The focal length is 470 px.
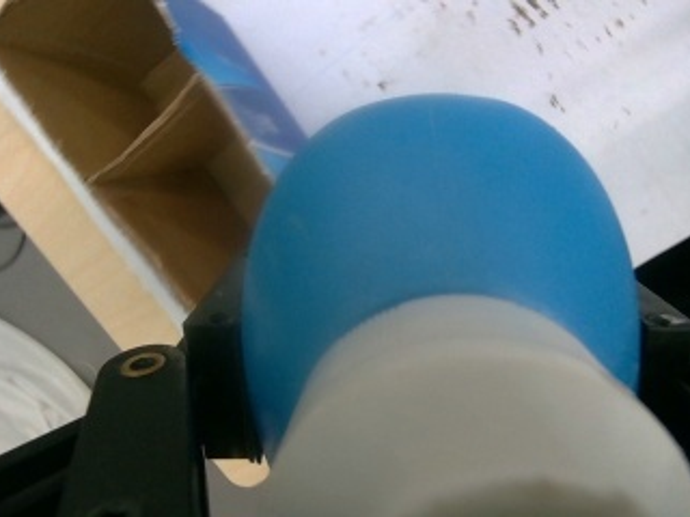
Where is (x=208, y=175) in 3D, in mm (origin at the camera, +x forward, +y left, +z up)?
(432, 124, 75)

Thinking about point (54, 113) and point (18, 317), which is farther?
point (18, 317)

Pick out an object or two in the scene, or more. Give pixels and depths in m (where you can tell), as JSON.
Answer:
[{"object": "open box", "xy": [117, 138], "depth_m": 0.343}, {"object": "white sheet", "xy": [667, 106], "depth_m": 0.370}, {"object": "bottle", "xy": [440, 235]}]

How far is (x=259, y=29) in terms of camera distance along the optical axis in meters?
0.41

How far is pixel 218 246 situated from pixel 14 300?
1263 millimetres

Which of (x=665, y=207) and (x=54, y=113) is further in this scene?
(x=665, y=207)

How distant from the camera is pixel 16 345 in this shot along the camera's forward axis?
1.33m

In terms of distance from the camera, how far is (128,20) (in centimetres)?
35.0

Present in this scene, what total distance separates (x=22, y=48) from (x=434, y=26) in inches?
11.65

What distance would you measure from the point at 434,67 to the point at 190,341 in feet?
1.19

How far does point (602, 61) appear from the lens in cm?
37.0

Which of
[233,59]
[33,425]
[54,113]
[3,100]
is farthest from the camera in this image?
[33,425]

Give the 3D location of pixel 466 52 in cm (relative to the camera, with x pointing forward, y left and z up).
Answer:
(38.5, -10.2, 17.2)

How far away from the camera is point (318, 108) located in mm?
416

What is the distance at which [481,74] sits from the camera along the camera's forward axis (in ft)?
1.27

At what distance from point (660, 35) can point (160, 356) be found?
44.1 centimetres

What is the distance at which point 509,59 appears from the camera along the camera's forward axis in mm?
381

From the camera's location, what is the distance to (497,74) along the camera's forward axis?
385 mm
